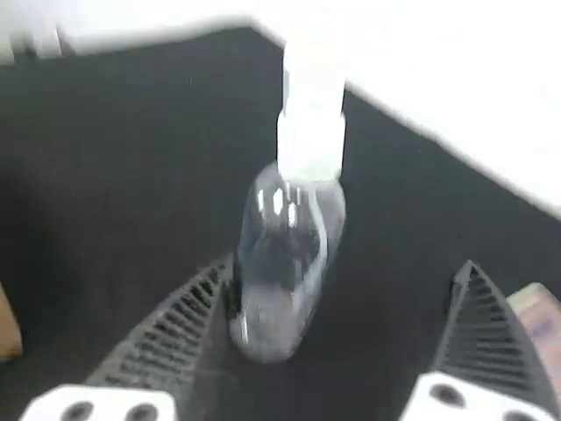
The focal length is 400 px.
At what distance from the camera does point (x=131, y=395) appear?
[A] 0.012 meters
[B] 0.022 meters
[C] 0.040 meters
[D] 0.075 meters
[D]
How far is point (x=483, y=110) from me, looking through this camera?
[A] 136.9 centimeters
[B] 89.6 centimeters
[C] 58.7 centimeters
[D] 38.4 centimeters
[D]
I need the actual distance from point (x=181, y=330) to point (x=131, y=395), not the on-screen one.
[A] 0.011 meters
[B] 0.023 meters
[B]
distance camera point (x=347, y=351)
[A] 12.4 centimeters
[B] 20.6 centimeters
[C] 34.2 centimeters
[B]
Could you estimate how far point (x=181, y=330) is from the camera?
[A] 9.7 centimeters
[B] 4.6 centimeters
[A]
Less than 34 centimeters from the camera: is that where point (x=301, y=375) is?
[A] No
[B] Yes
[B]
